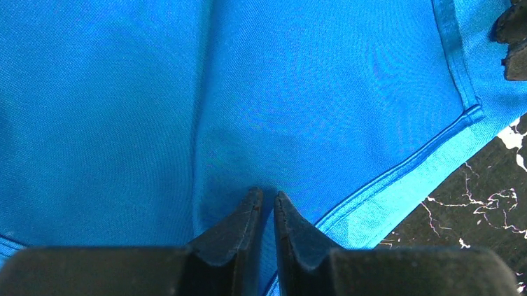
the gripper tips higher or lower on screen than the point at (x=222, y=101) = Lower
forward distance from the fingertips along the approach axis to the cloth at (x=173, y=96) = 14 millimetres
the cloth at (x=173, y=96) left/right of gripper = Left
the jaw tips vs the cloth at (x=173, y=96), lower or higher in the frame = Lower
